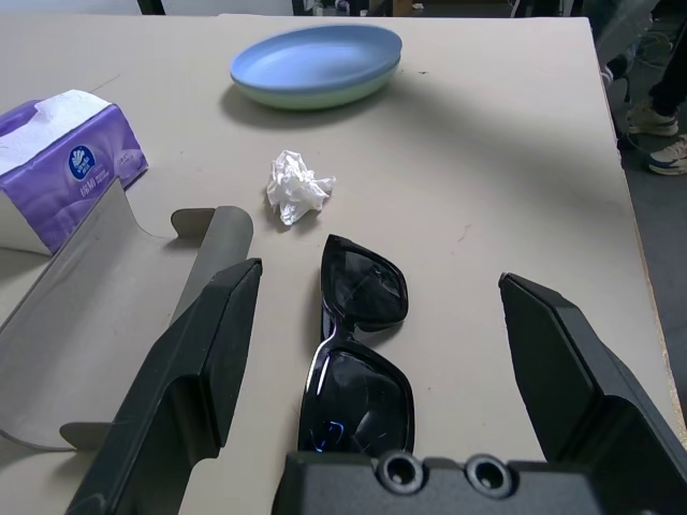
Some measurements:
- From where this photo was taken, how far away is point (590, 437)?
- 3.2 inches.
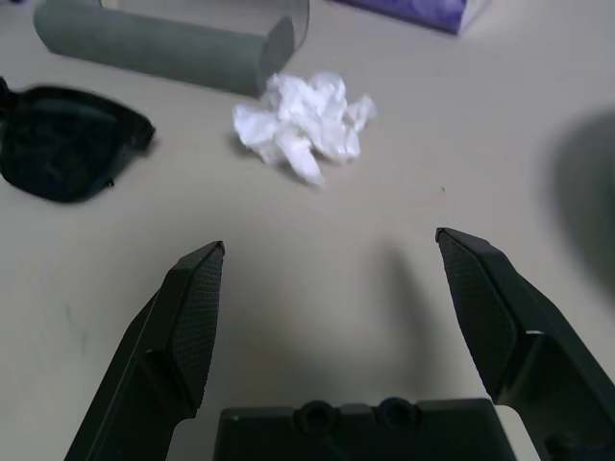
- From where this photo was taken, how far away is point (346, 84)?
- 9.1 inches.
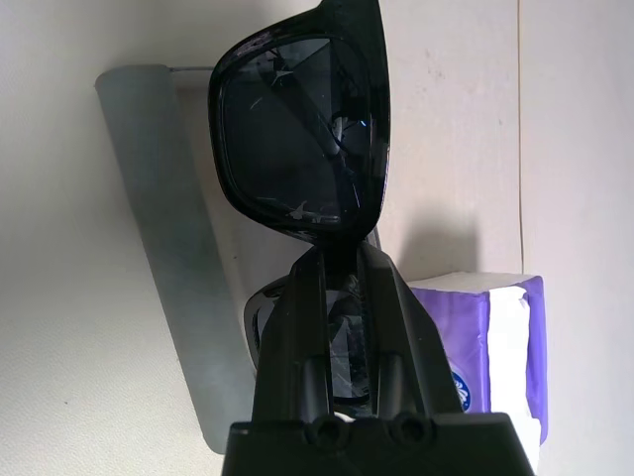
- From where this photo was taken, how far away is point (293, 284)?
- 4.2 inches.
